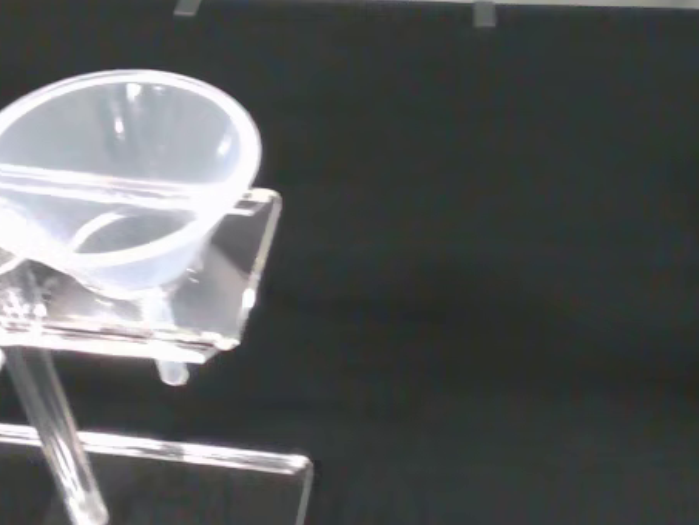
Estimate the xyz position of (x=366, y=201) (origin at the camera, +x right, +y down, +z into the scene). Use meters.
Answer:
(0.011, -0.040, 0.622)

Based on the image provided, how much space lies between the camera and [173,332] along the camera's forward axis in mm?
292

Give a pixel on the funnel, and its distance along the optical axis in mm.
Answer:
(108, 184), 327 mm

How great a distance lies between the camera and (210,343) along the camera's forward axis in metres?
0.290

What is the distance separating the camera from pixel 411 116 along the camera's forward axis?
691 millimetres

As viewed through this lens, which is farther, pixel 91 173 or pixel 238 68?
pixel 238 68

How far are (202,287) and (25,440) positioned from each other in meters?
0.231

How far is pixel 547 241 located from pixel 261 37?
31.7 centimetres

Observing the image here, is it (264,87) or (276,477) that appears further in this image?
(264,87)

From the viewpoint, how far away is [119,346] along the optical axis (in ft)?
0.965

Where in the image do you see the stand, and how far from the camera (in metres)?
(85,468), 0.415 metres

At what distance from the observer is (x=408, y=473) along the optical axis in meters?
0.468

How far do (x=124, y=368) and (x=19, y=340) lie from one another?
223 mm

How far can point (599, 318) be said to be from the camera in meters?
0.543

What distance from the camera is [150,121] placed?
0.322 m

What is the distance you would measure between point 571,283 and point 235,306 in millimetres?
315

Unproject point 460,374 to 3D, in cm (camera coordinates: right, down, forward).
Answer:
(6.1, 6.1, 51.4)

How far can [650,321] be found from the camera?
1.774 feet

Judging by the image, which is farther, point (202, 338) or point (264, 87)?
point (264, 87)
